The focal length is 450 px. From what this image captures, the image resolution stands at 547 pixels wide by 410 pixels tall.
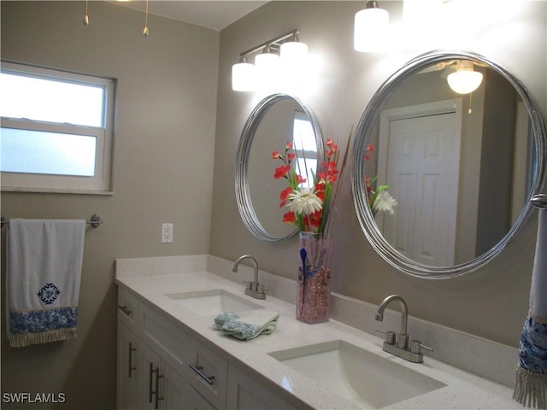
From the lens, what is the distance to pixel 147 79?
8.27 ft

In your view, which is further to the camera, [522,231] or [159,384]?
[159,384]

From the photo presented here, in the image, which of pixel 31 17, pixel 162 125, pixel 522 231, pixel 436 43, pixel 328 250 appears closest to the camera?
pixel 522 231

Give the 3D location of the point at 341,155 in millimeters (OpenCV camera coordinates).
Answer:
(273, -198, 1796)

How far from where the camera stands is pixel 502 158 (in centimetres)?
123

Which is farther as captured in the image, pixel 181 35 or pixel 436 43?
pixel 181 35

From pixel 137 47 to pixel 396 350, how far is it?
2065 mm

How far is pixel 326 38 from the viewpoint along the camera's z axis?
190 centimetres

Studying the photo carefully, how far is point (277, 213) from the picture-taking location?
7.04 ft

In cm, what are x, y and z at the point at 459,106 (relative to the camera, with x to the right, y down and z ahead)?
(56, -30, 134)

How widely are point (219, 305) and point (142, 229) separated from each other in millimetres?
664

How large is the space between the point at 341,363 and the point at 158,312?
81 cm

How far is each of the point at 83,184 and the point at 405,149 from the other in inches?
67.3

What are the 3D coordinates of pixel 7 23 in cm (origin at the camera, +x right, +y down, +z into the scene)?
(-127, -87, 214)

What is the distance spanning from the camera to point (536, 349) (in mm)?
975

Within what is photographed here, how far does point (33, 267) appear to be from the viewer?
217cm

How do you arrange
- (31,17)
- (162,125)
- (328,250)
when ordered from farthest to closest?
(162,125)
(31,17)
(328,250)

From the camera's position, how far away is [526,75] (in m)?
1.19

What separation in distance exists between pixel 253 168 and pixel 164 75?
788mm

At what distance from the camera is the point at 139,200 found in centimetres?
252

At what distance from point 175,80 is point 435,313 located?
194 centimetres

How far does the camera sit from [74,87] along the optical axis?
2.38m

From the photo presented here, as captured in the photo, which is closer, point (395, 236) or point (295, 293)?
point (395, 236)
